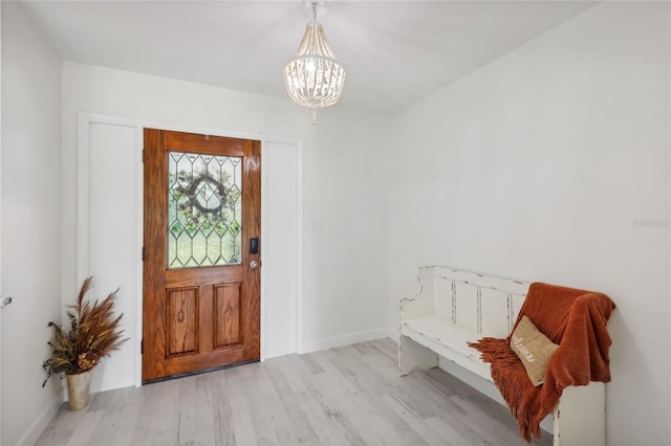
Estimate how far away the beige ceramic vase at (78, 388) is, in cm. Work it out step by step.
Endpoints: (79, 373), (79, 410)
Real span ≈ 25.9 cm
Apparent span = 410 - 373 = 37 px
Focal length ≈ 310 px
Distance from the camera = focal length · real span / apparent span = 310 · 25.9 / 37 = 217.0 cm
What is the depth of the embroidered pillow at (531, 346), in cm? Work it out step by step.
Endpoints: (524, 315), (537, 386)
Real span ≈ 40.3 cm
Apparent span = √((537 - 524)² + (386 - 315)²) = 72 px
Distance from the camera = focal length · real span / apparent span = 310 · 40.3 / 72 = 173.5 cm
